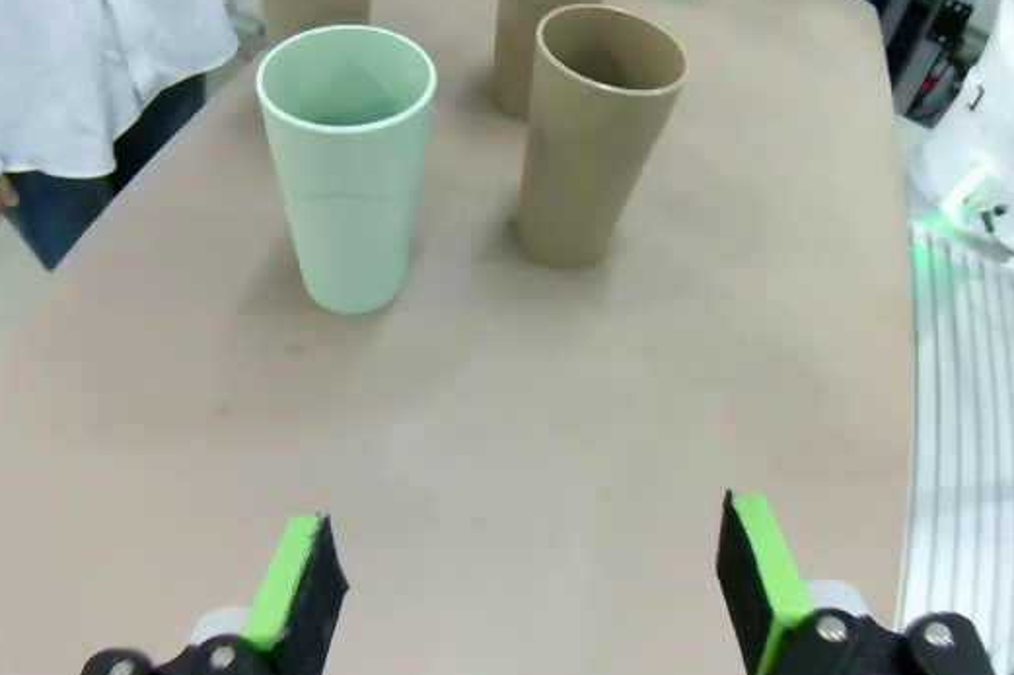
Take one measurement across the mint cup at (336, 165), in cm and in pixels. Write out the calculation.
True span: about 7.7 cm
Endpoints: (274, 157), (420, 178)
Apparent span = sqrt((420 - 274)^2 + (178 - 157)^2) = 148 px
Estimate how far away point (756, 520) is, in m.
0.115
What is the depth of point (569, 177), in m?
0.409
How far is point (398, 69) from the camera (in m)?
0.366
